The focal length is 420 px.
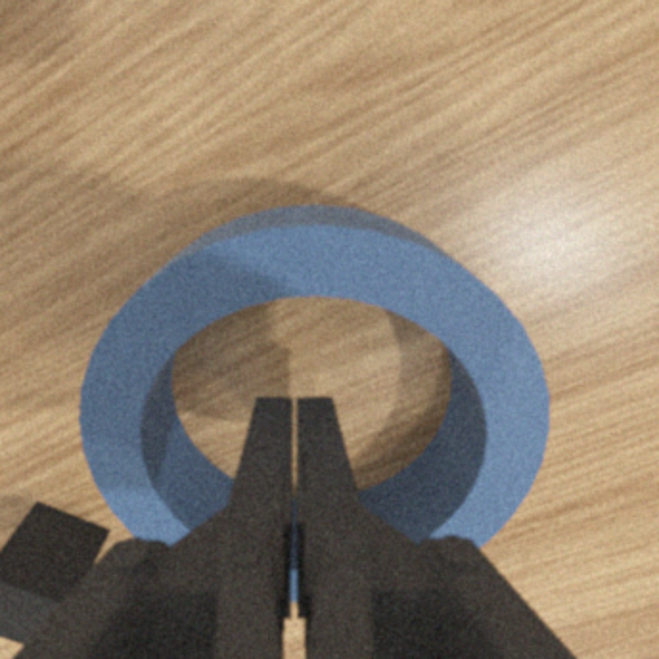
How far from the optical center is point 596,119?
90 millimetres

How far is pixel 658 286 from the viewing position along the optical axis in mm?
106

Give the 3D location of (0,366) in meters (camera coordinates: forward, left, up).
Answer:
(0.105, 0.088, -0.010)

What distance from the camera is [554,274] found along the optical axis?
103 mm

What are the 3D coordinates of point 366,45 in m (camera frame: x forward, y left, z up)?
(0.081, -0.007, 0.055)

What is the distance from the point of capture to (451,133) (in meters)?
0.089

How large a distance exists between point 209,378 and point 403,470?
0.063m

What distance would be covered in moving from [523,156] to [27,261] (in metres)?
0.115

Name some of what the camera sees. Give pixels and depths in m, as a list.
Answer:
- block (33, 573): 0.110 m

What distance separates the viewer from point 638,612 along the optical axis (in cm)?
16.0

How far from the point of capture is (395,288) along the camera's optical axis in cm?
7.7

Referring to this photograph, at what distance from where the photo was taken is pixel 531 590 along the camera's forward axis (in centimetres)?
15.3

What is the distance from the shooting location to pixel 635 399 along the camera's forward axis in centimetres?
12.0
